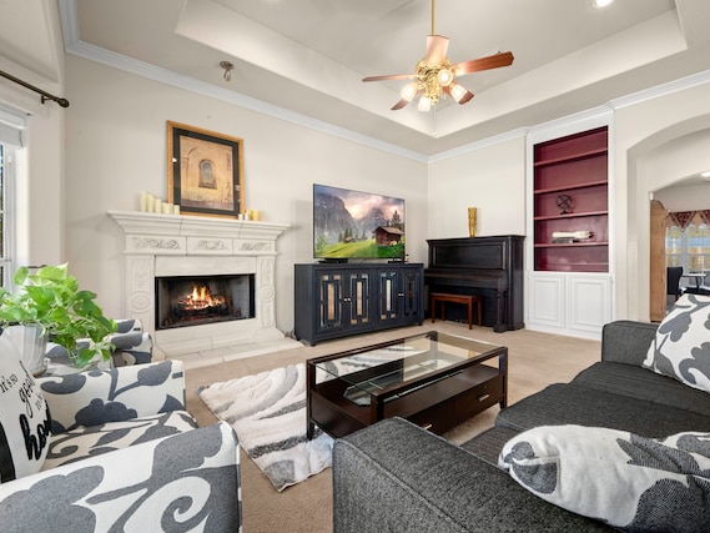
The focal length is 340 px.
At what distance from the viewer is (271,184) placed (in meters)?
4.01

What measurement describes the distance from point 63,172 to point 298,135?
2.39 metres

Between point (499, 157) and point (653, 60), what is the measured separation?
6.41 ft

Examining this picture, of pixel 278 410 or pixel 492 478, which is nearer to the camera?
pixel 492 478

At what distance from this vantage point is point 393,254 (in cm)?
494

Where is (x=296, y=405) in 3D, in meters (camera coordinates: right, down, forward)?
(-0.38, 0.90, 2.21)

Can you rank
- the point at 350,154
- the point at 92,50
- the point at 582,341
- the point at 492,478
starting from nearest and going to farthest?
the point at 492,478 < the point at 92,50 < the point at 582,341 < the point at 350,154

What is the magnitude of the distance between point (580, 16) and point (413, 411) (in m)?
3.74

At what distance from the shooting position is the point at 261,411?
2134 mm

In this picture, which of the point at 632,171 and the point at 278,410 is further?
the point at 632,171

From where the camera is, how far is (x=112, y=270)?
10.2 feet

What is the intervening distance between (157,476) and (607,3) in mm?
4236

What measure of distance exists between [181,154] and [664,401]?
399 centimetres

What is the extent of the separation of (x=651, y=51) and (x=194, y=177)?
178 inches

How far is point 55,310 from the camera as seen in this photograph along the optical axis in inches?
44.9

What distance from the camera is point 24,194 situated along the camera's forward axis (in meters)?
2.34

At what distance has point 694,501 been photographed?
44 centimetres

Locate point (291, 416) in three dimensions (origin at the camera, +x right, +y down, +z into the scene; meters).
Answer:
(-0.39, 0.91, 2.05)

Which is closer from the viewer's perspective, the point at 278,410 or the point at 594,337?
the point at 278,410

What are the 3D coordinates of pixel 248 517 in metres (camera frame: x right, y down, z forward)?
(-0.41, 0.96, 1.30)

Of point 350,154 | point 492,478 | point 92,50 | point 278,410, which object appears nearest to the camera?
point 492,478

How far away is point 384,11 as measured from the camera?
3.05 meters

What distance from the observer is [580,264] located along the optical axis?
4.46m
